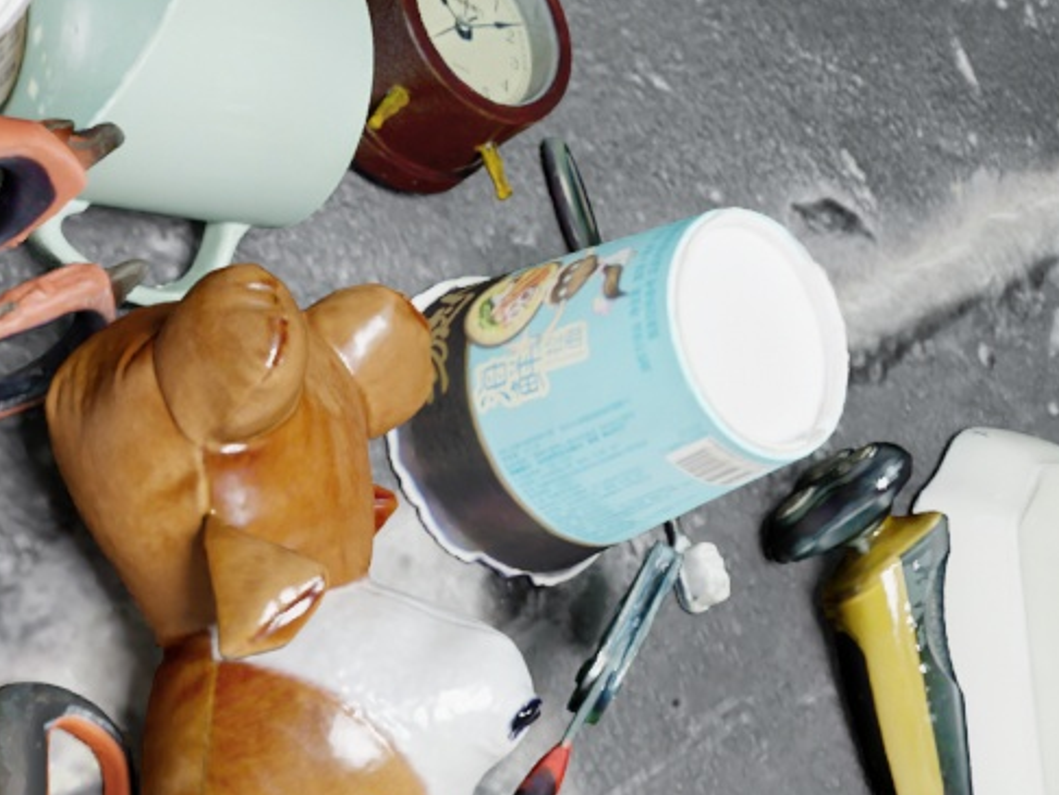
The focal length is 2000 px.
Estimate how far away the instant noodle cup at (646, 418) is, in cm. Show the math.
Opposite edges: (390, 465), (846, 337)
Actual span ≈ 15.2 cm
Span in pixels = √((846 - 390)² + (465 - 337)²) = 474 px
Depth = focal length · actual span / span in pixels = 2000 · 15.2 / 474 = 64.1 cm
